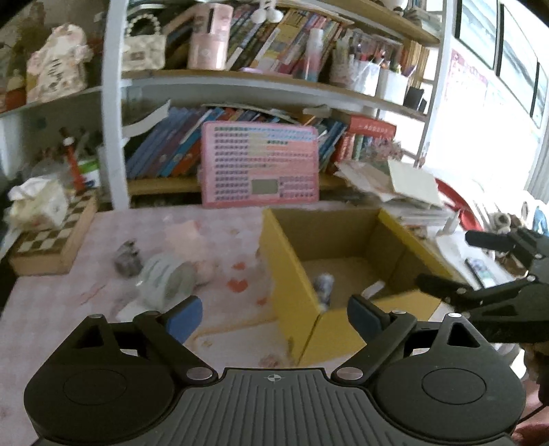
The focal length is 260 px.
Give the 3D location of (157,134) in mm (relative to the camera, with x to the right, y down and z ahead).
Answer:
(-297, -259, 561)

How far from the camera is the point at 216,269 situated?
43.1 cm

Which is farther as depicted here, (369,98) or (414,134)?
(414,134)

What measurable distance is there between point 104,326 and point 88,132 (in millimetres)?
693

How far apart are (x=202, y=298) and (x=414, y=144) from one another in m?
1.000

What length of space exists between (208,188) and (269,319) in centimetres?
36.0

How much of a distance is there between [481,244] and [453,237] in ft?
1.508

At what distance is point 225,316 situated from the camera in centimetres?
35.1

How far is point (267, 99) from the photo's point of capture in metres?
0.733

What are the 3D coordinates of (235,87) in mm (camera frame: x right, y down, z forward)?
(-122, -460, 689)

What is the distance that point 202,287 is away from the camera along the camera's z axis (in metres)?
0.389

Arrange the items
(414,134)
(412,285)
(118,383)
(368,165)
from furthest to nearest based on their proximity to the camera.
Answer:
(414,134), (368,165), (412,285), (118,383)

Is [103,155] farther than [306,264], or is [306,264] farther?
[103,155]

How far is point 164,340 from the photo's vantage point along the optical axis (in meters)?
0.075

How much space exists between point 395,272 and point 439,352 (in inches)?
15.84

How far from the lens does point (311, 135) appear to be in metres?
0.656

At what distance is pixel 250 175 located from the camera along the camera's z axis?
619mm

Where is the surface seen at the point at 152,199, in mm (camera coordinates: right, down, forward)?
(-331, -100, 629)

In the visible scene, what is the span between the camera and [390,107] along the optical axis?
2.078 ft

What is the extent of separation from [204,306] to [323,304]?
0.174 meters

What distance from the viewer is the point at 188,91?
2.160 feet

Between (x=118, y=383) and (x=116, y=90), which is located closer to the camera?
(x=118, y=383)

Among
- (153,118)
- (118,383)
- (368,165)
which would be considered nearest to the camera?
(118,383)
